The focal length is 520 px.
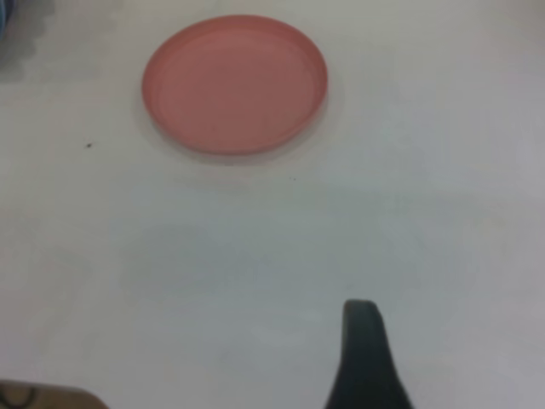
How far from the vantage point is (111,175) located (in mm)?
531

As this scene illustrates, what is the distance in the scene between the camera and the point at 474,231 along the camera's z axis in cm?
48.1

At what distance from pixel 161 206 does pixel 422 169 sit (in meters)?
0.262

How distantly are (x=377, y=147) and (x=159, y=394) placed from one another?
0.315 metres

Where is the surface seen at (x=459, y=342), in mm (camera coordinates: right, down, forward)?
(156, 109, 427)

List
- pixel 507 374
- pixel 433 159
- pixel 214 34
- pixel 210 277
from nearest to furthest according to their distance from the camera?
pixel 507 374 < pixel 210 277 < pixel 433 159 < pixel 214 34

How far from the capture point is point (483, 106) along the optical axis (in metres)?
0.560

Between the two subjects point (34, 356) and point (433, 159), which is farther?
point (433, 159)

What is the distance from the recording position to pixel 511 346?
1.390 feet

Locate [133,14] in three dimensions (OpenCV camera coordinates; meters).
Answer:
(-0.170, -0.246, 0.662)

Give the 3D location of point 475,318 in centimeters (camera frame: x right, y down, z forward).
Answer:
(17.4, 9.2, 43.7)

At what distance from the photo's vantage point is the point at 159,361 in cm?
42.9

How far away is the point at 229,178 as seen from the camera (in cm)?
52.3

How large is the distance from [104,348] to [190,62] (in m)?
0.337

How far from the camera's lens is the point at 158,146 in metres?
0.548

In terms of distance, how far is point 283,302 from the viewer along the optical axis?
1.478ft

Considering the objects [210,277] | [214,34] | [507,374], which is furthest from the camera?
[214,34]

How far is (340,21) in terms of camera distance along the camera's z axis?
0.640 metres

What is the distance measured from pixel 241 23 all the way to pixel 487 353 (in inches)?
17.67

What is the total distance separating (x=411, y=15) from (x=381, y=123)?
18.0cm

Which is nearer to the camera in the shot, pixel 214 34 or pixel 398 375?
pixel 398 375

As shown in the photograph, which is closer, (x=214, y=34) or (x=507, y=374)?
(x=507, y=374)

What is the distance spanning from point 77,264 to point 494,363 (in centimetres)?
36.8
